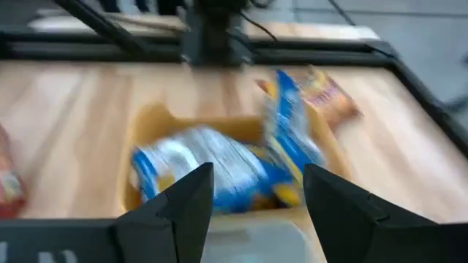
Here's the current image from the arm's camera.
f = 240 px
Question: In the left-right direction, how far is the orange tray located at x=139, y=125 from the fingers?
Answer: 11.9 cm left

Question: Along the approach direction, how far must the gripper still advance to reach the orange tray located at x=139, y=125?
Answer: 15.3 cm

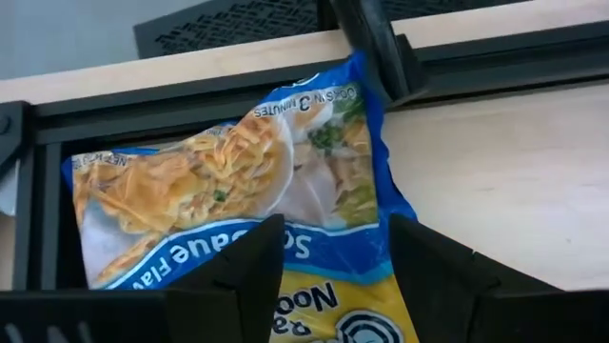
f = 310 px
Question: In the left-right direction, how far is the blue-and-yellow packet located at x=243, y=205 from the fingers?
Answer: 3.2 cm left

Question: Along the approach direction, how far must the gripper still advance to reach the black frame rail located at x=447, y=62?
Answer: 4.5 cm

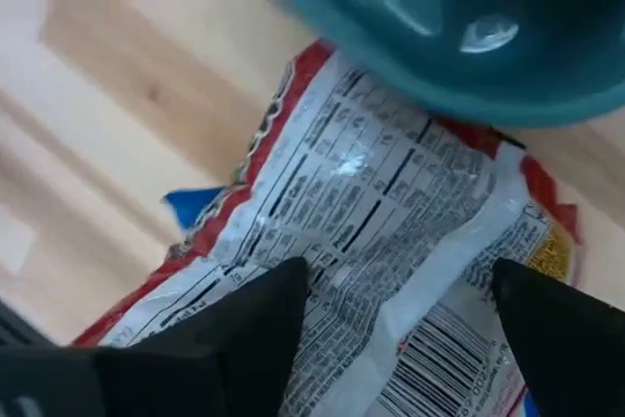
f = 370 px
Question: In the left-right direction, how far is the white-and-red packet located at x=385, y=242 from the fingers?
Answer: 0.5 cm left

